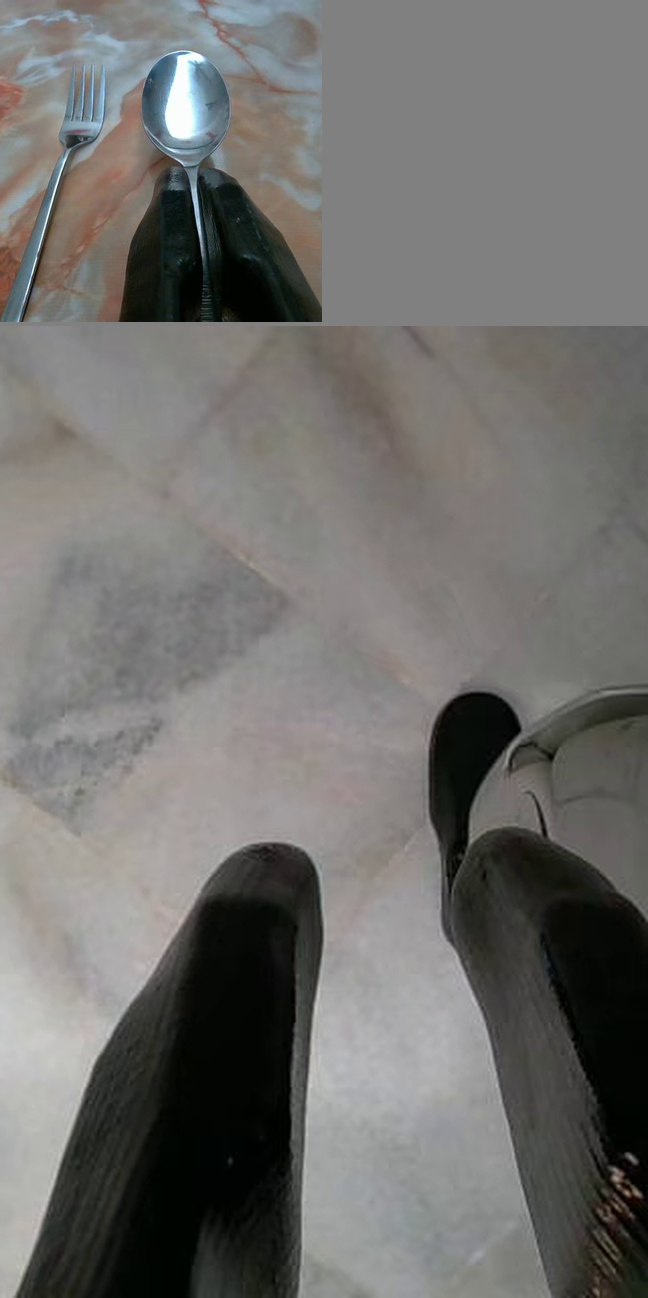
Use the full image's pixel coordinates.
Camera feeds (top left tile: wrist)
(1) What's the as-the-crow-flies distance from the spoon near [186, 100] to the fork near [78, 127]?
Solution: 0.061 m
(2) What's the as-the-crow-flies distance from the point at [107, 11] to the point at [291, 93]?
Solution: 0.166 m
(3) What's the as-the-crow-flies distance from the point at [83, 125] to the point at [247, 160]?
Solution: 0.088 m
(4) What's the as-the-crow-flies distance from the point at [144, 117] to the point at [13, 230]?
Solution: 0.077 m
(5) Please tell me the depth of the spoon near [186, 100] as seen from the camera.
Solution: 0.127 m
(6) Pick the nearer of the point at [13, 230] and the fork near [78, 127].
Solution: the point at [13, 230]
